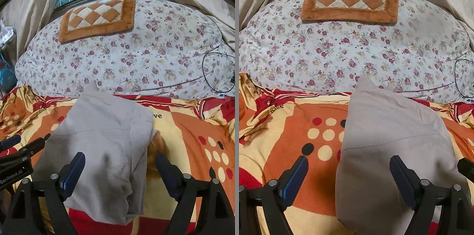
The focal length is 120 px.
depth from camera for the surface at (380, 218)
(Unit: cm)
9.4
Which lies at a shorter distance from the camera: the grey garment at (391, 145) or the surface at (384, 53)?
grey garment at (391, 145)
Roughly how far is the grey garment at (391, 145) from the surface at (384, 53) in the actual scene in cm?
38.9
